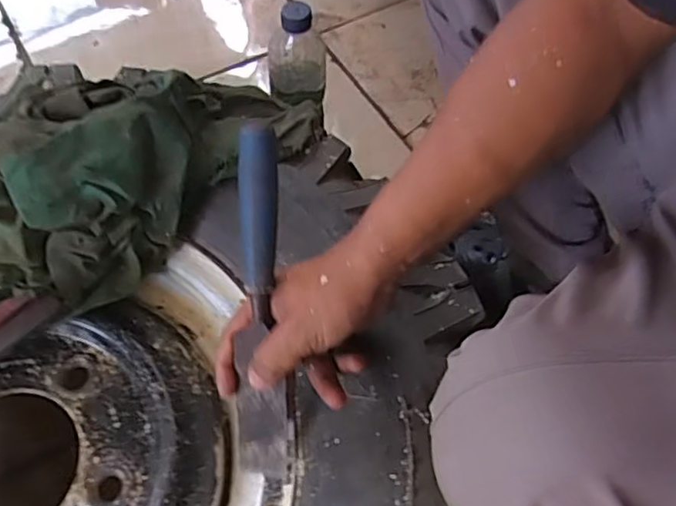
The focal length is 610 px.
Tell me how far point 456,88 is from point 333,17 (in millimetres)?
645

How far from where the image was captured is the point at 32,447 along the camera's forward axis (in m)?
0.633

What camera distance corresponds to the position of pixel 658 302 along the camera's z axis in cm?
31.5

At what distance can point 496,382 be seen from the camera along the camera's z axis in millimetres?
281

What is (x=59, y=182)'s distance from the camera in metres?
0.449

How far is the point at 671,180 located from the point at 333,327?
25.2 cm

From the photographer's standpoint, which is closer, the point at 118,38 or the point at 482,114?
the point at 482,114

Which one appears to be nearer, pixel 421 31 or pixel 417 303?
pixel 417 303

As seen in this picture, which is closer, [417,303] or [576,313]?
[576,313]

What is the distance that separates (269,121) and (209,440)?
11.63 inches

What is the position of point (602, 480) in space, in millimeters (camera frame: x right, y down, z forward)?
(108, 93, 252)

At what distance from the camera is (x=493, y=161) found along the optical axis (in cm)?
38.2

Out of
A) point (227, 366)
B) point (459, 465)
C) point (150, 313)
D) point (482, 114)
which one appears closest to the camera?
point (459, 465)

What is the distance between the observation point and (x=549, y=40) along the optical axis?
35.2 centimetres

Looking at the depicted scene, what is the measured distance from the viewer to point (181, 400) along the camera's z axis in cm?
48.5

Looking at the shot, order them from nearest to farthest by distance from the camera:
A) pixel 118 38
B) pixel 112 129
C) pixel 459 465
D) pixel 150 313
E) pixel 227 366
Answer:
pixel 459 465 → pixel 227 366 → pixel 112 129 → pixel 150 313 → pixel 118 38

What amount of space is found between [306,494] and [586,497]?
230mm

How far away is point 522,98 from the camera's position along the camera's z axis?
0.367 meters

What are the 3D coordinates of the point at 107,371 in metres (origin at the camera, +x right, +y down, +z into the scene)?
(-0.192, 0.099, 0.507)

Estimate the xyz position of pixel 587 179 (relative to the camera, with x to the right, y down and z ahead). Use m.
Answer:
(0.207, -0.061, 0.513)

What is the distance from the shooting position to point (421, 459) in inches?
16.72

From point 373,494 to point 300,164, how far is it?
29.0 cm
